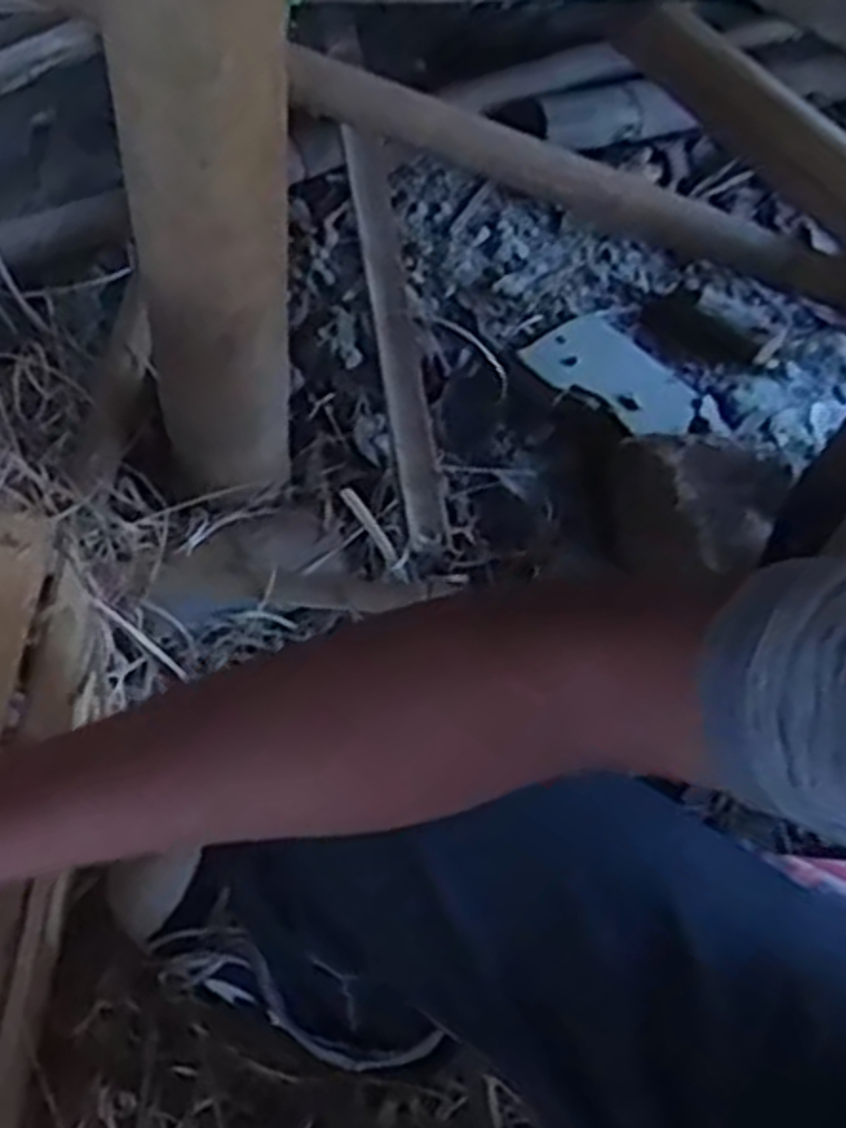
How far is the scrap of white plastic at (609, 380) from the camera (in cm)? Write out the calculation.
Opposite edges: (550, 332), (684, 434)
Actual size ~ 16.4 cm
Size in pixels = sqrt((684 - 550)**2 + (434 - 332)**2) = 168 px
Focal length ~ 1170 px
Distance from the camera = focal length * actual size / size in pixels = 1170 * 16.4 / 168 = 114.2 cm
